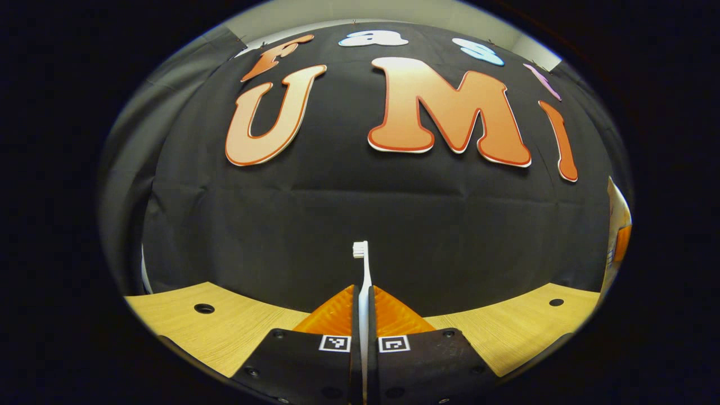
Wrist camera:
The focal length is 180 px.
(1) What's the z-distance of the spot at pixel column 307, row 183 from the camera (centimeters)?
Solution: Around 33.0 centimeters.
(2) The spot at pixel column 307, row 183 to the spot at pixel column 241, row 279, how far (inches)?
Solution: About 13.2 inches, straight-line.
